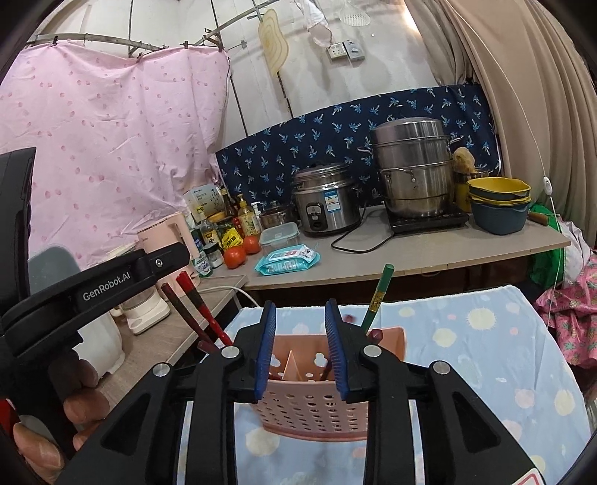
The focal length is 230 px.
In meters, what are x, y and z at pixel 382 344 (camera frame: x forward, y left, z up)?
(0.220, -0.087, -0.099)

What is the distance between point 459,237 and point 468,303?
29.4cm

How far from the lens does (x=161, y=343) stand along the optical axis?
43.6cm

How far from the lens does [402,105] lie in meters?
0.815

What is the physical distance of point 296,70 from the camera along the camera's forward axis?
3.150ft

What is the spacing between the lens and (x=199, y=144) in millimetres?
996

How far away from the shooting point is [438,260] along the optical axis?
0.515 m

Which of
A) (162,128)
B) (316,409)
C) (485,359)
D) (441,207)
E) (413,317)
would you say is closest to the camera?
(316,409)

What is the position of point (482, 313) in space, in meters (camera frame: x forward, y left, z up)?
(0.331, -0.352, -0.121)

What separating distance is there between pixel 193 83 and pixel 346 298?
124.6 centimetres

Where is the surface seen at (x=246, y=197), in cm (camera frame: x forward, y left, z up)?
(127.1, 30.5, 30.4)

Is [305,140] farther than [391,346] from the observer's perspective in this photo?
Yes

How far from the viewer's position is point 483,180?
0.605 m

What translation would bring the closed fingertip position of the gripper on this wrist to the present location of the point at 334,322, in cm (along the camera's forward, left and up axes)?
(-2.9, -1.5, 0.4)

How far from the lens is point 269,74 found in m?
1.001

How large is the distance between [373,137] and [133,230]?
36.06 inches

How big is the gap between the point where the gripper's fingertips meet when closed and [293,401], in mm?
132

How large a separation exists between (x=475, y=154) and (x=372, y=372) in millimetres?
1090

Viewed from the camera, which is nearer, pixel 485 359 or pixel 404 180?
pixel 485 359

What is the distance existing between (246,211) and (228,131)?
562 millimetres

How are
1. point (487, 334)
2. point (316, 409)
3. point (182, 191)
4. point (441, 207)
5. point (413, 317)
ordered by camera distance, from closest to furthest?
point (316, 409), point (487, 334), point (413, 317), point (441, 207), point (182, 191)

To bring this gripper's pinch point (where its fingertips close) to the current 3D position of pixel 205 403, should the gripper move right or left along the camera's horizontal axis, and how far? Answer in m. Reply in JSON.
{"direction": "left", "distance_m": 0.028}

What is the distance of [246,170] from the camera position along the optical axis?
1182mm

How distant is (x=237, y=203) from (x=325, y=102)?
0.701 m

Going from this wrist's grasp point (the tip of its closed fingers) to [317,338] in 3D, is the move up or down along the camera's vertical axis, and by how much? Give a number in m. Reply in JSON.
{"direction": "down", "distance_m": 0.057}

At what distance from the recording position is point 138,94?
66.7 cm

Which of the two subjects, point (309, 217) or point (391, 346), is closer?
point (391, 346)
